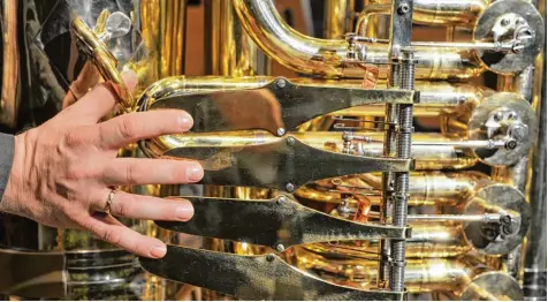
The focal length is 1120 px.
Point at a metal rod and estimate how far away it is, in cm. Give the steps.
Position in the image: (467, 45)
Endpoints: (411, 43), (512, 46)
Span in the image = √((512 − 411)² + (46 − 43)²) = 101 px
Actual span ≈ 8.9 cm
Depth = focal length × actual span / span in the image = 1120 × 8.9 / 101 = 98.7 cm
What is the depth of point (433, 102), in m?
1.016
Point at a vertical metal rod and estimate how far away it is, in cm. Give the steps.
Position in the image: (402, 176)
Endpoints: (395, 289), (409, 47)
Span in the image = √((409 − 395)² + (289 − 47)²) = 242 px
Actual span ≈ 20.0 cm
Depth = focal length × actual span / span in the image = 1120 × 20.0 / 242 = 92.6 cm
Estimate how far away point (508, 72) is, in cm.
101.1
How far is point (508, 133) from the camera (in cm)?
100.3
